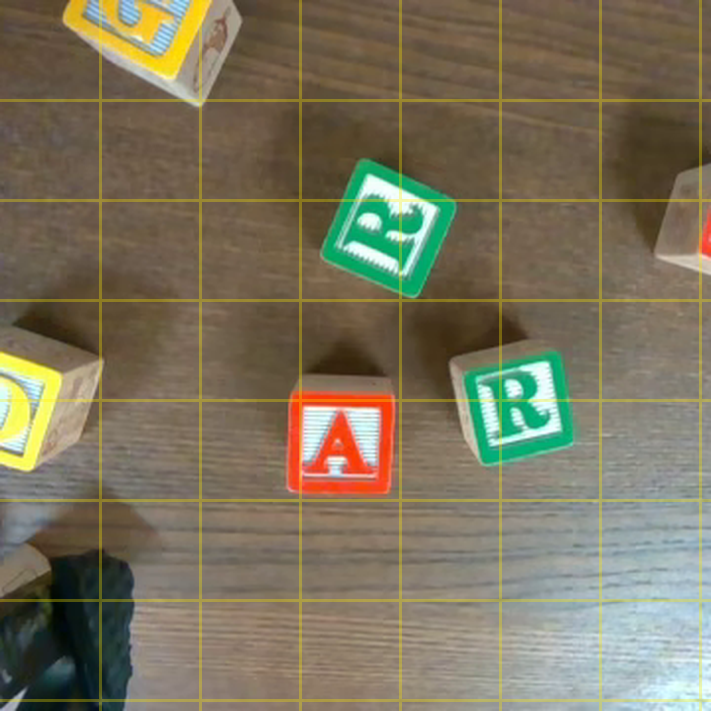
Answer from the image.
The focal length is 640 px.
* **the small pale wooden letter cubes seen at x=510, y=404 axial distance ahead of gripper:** 95 mm.
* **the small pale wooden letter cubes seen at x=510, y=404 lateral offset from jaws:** Right by 19 mm.
